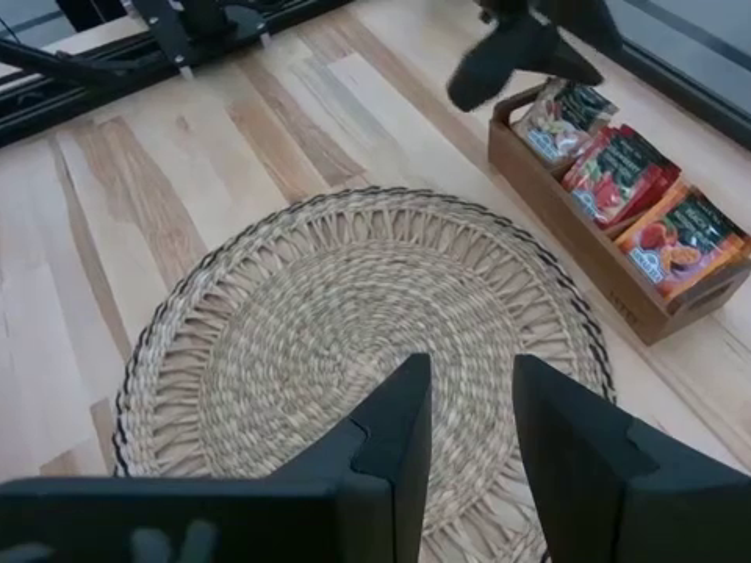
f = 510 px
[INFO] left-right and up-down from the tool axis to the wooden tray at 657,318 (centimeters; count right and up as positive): [15.7, -9.6]
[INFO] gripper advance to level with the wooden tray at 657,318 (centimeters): 23.9
